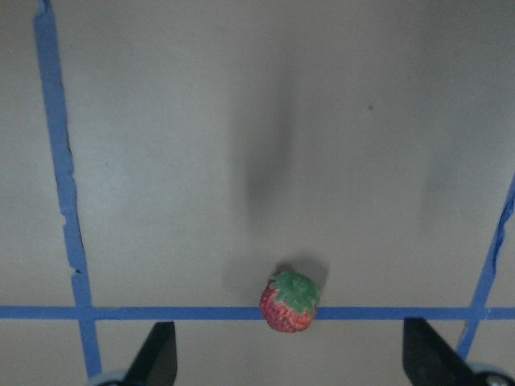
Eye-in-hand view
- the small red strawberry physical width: 0.031m.
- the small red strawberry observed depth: 0.201m.
